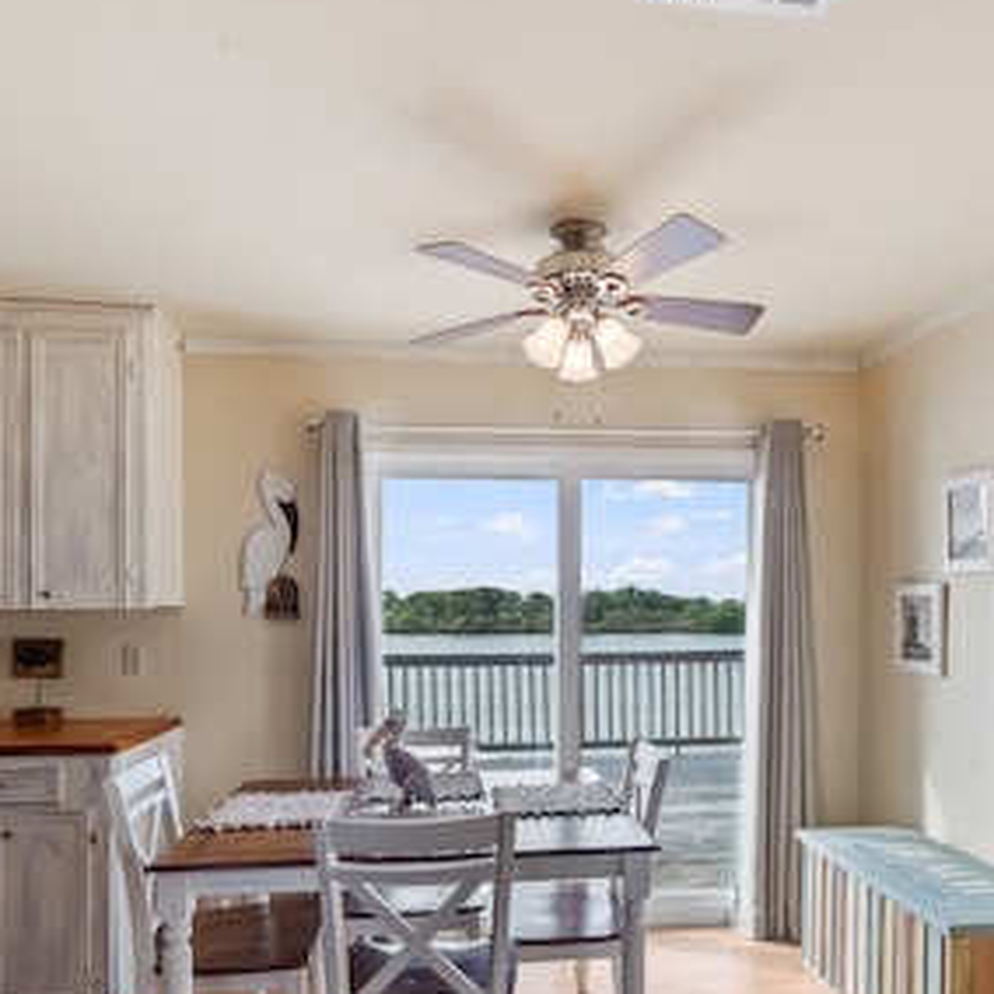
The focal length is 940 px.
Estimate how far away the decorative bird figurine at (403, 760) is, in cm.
254.1
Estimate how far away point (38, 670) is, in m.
3.713
